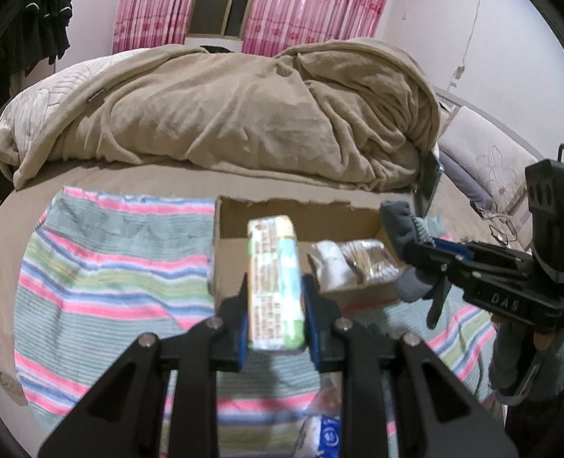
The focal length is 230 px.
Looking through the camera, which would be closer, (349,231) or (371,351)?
(371,351)

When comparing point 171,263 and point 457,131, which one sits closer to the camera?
point 171,263

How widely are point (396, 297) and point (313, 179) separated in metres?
0.32

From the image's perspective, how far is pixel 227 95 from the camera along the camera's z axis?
388mm

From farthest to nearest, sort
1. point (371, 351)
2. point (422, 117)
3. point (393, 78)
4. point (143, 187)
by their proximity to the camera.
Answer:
point (422, 117)
point (393, 78)
point (143, 187)
point (371, 351)

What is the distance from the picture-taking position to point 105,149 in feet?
1.08

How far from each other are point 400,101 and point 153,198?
566mm

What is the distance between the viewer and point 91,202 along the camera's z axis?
0.23 meters

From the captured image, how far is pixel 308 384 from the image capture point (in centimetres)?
18.9

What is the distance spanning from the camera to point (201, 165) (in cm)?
43.0

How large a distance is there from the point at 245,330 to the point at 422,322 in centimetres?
30.5

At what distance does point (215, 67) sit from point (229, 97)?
18.5 centimetres

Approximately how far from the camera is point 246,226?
27.9 cm

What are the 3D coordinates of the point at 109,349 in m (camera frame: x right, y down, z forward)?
(-0.175, 0.125, 0.153)

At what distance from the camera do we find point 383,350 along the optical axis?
0.07 metres

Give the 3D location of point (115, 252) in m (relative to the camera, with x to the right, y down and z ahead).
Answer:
(-0.221, 0.033, 0.238)

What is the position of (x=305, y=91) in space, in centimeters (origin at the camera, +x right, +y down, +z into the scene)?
(5.7, -32.4, 45.7)

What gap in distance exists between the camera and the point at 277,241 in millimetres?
111

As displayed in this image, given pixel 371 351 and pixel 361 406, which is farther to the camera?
pixel 371 351

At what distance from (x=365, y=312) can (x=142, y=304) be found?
0.853ft

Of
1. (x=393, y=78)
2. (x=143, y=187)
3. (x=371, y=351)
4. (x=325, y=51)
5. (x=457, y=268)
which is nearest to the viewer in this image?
(x=371, y=351)

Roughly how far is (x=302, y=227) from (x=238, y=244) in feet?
0.29

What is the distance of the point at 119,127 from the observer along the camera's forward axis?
318 mm
